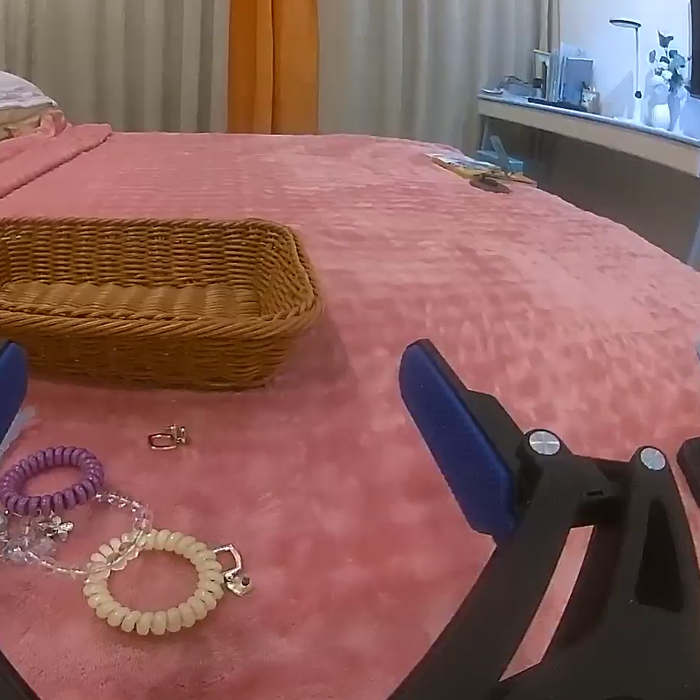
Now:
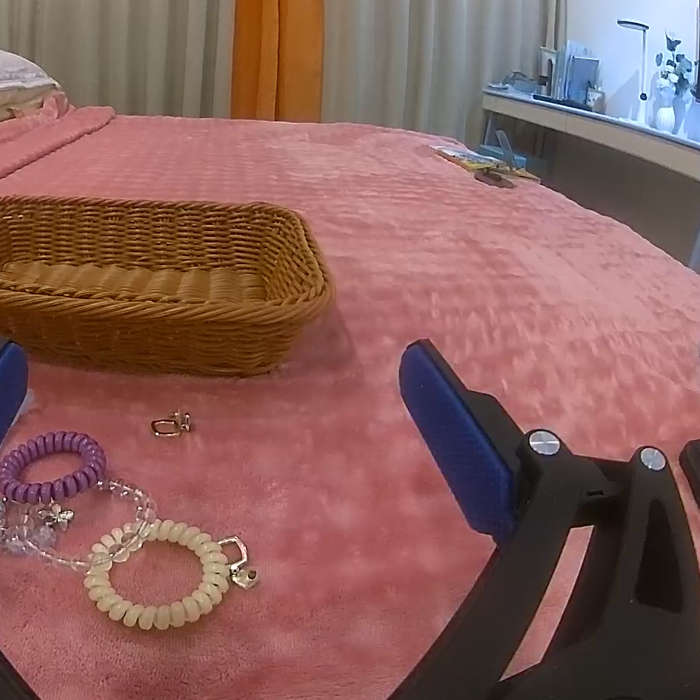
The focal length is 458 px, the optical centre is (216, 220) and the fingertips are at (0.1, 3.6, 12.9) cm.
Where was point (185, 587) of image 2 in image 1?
[181, 593]
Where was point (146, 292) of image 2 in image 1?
[142, 309]
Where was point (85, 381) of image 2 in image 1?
[84, 397]
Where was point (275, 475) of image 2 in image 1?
[268, 485]
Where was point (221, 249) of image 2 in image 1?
[215, 265]
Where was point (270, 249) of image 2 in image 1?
[264, 264]
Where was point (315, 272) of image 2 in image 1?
[305, 287]
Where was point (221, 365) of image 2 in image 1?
[215, 379]
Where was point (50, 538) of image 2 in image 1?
[50, 549]
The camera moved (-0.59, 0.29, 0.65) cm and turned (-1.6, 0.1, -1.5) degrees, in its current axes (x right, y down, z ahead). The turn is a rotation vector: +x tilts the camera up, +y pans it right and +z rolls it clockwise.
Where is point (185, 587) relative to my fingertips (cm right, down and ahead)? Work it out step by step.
In image 1: (181, 593)
Lens distortion: too large to triangulate
Estimated depth ~ 13.3 cm
Right of the camera ~ -1.2 cm
Down from the camera ~ 14.0 cm
From the fingertips = (right, down, depth) - fingertips = (-1.2, 14.0, 13.3) - (0.1, 3.6, 12.9) = (-1.3, 10.4, 0.4) cm
Between the fingers? no
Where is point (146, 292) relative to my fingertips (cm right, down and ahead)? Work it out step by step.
In image 1: (142, 309)
Lens distortion: small
With the camera's turn undone = (142, 309) rotated by (1.6, -0.1, 1.5) degrees = (139, 294)
Shift in x = 139 - 146 = -7 px, too small to triangulate
Estimated depth ~ 34.8 cm
Right of the camera ~ -5.4 cm
Down from the camera ~ 5.6 cm
From the fingertips = (right, down, depth) - fingertips = (-5.4, 5.6, 34.8) - (0.1, 3.6, 12.9) = (-5.5, 2.0, 21.9) cm
Between the fingers? no
